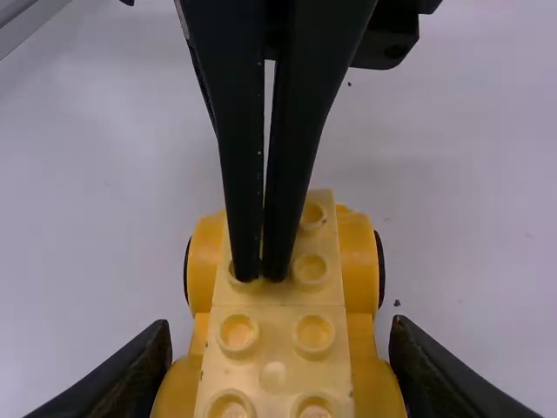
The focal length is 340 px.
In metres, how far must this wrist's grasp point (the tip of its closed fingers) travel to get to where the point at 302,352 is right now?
0.03

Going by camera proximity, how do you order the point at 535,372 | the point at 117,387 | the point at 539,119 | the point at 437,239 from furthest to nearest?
the point at 539,119 > the point at 437,239 > the point at 535,372 > the point at 117,387

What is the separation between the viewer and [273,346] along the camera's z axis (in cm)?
7.2

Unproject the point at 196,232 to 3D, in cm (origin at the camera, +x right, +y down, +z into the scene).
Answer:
(-2.5, 0.6, 10.4)

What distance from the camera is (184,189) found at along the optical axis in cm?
16.3

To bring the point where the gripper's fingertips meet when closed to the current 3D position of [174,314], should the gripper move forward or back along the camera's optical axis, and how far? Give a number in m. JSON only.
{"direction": "forward", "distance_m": 0.027}

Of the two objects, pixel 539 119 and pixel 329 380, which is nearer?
pixel 329 380

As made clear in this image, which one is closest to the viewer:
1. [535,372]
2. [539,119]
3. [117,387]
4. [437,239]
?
[117,387]

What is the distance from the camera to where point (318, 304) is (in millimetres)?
77

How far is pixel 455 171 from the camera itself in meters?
0.16

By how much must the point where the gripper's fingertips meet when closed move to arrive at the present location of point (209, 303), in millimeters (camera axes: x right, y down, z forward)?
(-21, -9, 2)

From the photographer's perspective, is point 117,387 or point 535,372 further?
point 535,372

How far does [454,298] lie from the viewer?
11.9 centimetres

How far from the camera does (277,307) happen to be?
7.7cm

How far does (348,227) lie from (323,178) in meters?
0.06

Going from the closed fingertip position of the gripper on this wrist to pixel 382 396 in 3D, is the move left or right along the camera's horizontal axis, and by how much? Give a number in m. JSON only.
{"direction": "right", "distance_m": 0.021}

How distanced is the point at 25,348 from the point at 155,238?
2.27 inches

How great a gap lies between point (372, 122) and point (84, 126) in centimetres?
16.8

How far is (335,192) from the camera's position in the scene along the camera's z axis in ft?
0.51

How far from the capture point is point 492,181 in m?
0.15

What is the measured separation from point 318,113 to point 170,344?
0.07 metres

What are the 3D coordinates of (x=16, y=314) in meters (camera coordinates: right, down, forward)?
(-0.098, 0.038, 0.125)

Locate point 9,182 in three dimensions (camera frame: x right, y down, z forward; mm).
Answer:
(-139, -16, 174)

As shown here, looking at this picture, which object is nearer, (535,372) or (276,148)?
(276,148)

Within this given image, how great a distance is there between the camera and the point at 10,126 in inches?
8.14

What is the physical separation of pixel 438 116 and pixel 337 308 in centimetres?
15.4

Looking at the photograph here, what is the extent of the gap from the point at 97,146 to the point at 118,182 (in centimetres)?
3.7
